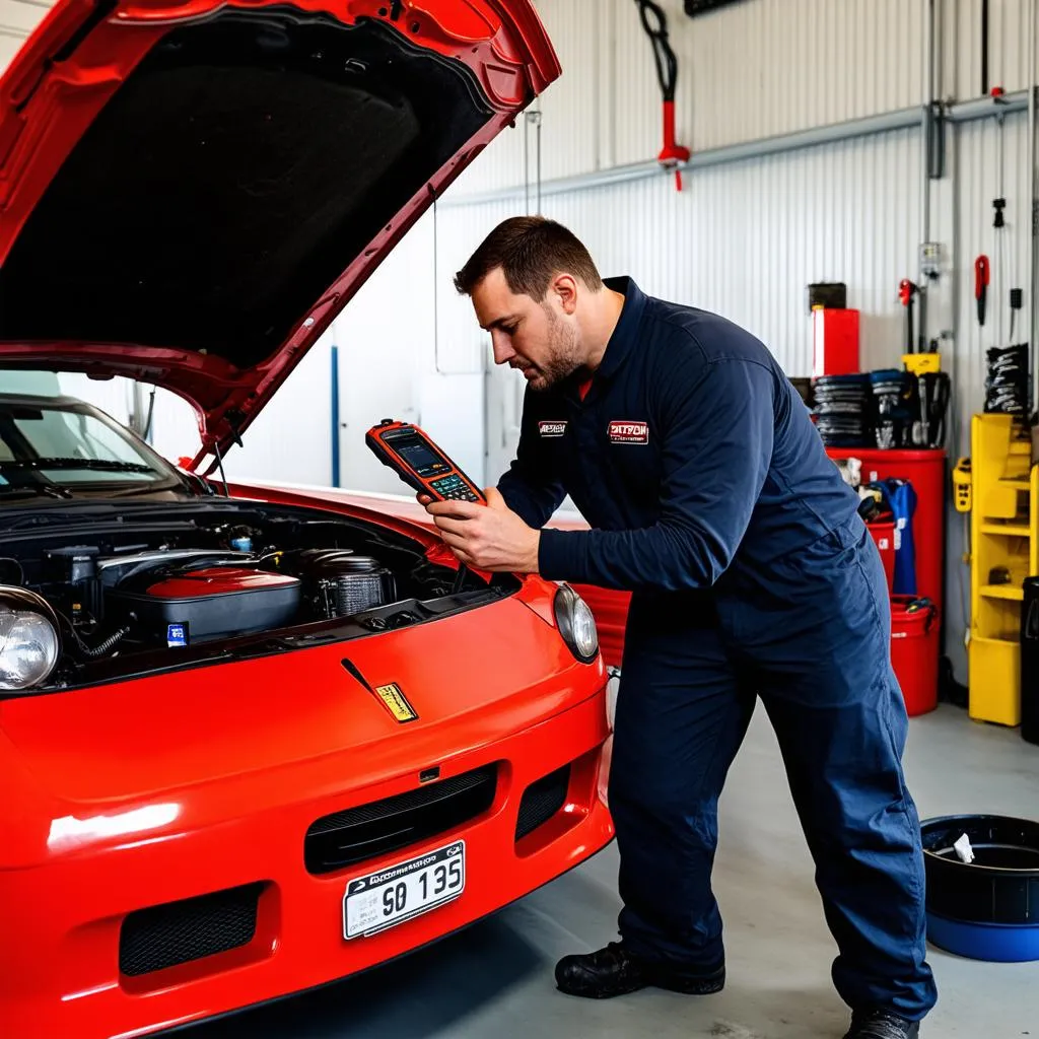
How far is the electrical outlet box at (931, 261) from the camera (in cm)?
524.2
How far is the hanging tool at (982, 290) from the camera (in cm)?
505.5
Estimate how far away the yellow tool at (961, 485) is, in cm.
475.0
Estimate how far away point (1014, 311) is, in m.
4.949
